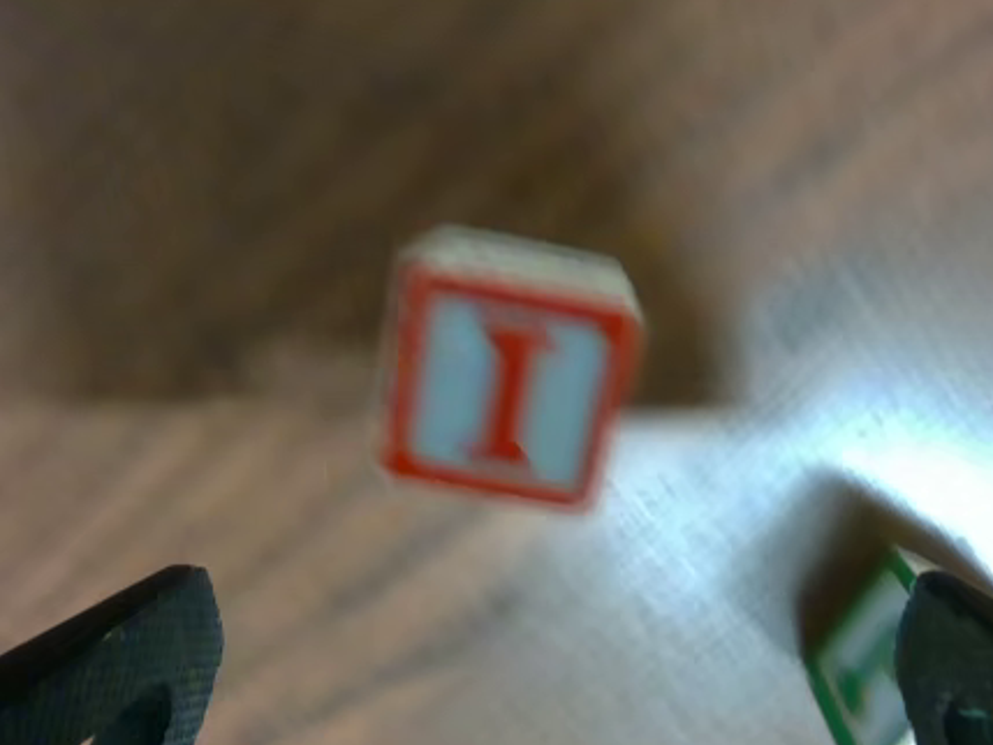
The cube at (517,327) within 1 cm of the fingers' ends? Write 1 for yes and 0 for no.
0
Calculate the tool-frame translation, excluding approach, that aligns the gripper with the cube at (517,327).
left by 0.3 cm, then up by 3.2 cm
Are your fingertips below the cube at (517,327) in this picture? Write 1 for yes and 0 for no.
1
